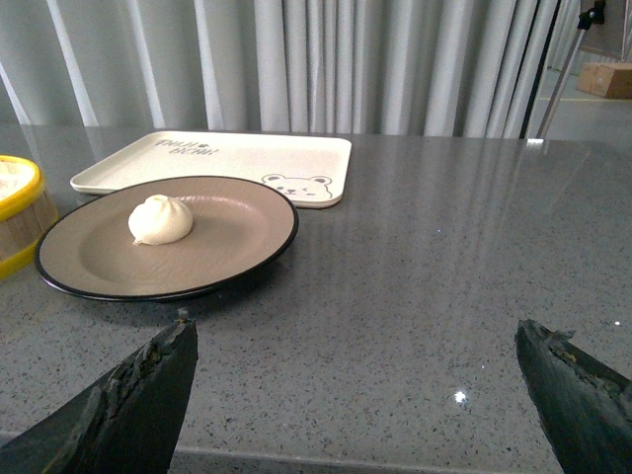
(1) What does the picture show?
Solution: A pale pleated bun sits on a round dark-rimmed plate, with a cream tray behind it, a yellow-rimmed container at the left edge and dark gripper fingers in front.
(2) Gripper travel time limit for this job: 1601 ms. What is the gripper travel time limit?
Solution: The gripper travel time limit is 1601 ms.
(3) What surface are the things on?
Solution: A grey speckled tabletop.
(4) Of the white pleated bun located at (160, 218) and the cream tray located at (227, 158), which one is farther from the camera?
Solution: Out of the cream tray located at (227, 158) and the white pleated bun located at (160, 218), the one further from the camera is the cream tray.
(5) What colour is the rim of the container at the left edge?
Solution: The rim is yellow.
